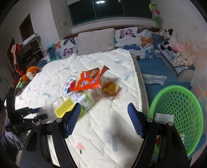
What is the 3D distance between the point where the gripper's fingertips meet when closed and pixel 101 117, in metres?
0.09

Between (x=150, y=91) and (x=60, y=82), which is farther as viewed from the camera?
(x=150, y=91)

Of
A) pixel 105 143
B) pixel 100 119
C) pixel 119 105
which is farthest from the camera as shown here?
pixel 119 105

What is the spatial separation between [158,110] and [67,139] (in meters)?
0.39

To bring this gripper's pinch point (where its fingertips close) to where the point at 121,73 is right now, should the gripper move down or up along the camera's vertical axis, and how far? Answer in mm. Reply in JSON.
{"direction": "up", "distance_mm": 80}

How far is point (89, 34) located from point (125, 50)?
2.679ft

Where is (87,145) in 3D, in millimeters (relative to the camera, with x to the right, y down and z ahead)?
(-39, 151, 148)

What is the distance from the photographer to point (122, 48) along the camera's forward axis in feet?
3.23

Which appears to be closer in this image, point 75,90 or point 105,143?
point 105,143

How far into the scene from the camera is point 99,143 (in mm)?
150

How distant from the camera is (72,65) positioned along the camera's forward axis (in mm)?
461

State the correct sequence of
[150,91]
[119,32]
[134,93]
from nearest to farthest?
1. [134,93]
2. [150,91]
3. [119,32]

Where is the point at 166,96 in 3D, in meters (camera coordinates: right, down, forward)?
(0.238, 0.050, 0.229)

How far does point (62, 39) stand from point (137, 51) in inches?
60.24

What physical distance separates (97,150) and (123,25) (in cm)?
194.1

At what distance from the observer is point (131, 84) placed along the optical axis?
0.890 feet

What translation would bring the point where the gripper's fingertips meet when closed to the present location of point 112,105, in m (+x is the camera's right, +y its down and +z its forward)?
(0.022, 0.027, 0.097)

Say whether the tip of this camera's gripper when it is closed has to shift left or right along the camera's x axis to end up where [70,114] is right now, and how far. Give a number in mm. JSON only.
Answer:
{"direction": "left", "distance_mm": 41}

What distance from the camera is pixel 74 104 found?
18.5 centimetres

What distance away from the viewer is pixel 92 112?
0.720 ft

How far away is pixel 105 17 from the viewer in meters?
1.44

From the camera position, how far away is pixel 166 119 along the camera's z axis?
0.848ft

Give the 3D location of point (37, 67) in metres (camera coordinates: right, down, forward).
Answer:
(-0.588, -0.143, 0.509)

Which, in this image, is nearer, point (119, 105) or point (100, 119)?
point (100, 119)

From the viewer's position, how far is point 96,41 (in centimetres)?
101.0

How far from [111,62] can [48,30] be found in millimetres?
1795

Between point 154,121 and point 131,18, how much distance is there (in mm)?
1989
